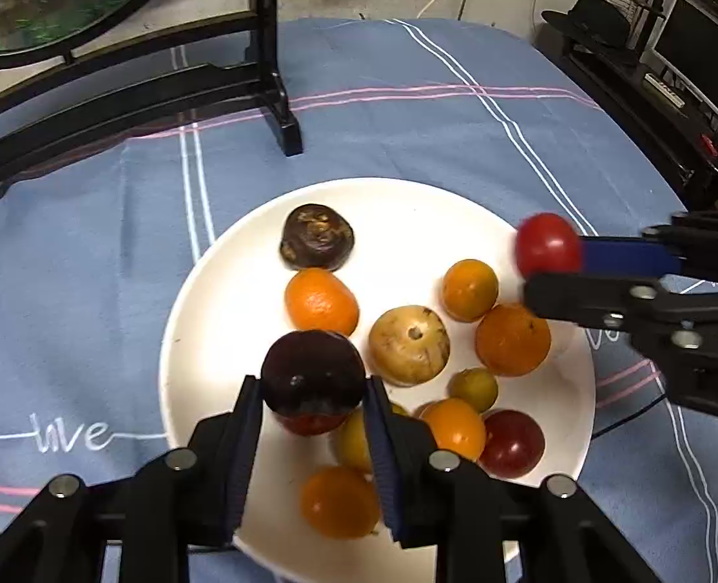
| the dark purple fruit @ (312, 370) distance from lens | 0.11 m. |
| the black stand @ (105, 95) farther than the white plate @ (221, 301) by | 0.04 m. |
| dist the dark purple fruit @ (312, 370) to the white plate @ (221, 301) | 0.13 m. |
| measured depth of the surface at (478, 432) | 0.19 m. |
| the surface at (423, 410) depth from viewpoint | 0.21 m. |
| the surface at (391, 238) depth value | 0.27 m. |
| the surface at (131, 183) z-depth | 0.29 m. |
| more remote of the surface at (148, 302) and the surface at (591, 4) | The surface at (591, 4). |
